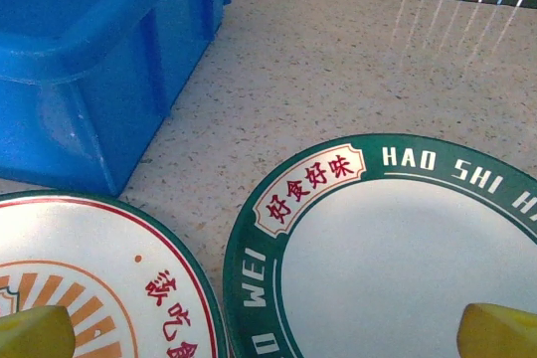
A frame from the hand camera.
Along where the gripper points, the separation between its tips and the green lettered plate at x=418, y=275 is 3.1 in.
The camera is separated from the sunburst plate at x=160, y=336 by 6.1 in.
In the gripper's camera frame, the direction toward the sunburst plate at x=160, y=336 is down.
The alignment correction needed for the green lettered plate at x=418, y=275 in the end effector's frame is 2.9 in to the right and 2.0 in down.
